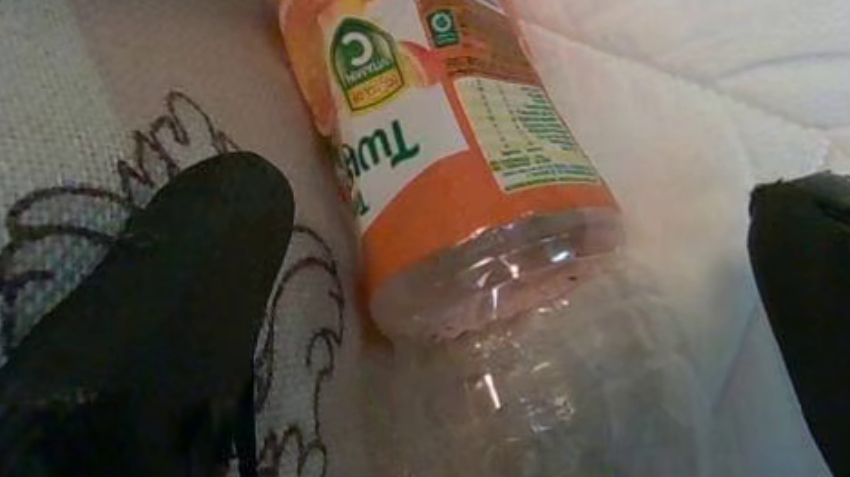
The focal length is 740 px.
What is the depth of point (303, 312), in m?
0.115
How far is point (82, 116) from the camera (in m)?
0.095
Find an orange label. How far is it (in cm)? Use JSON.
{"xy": [435, 144], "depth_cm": 12.8}
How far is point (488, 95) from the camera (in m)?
0.133
